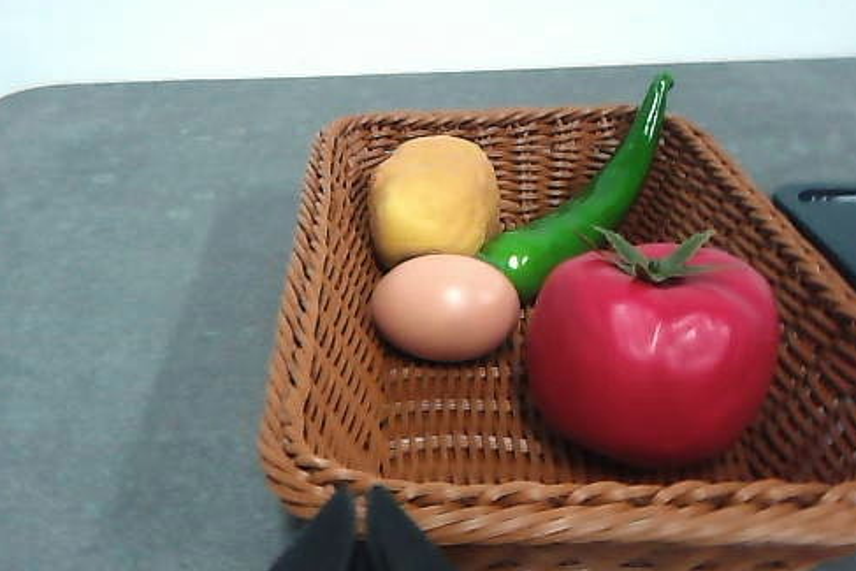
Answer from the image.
If you edit the photo so the glossy red tomato at pixel x=651, y=350 and the pale egg at pixel x=445, y=306 trade places, would the pale egg at pixel x=445, y=306 then be on the right or left of the glossy red tomato at pixel x=651, y=350?
right
To approach the glossy red tomato at pixel x=651, y=350 from its side facing toward the gripper, should you come in from the right or left, in the camera's view?
left
If a robot cleared objects in order of distance from the camera, farthest first, would the glossy red tomato at pixel x=651, y=350 be cleared before the green pepper at pixel x=586, y=211?
no
To spot the green pepper at pixel x=586, y=211 near the beginning of an edge-to-edge sweep of the photo, should the sweep begin at the left or right edge?
right
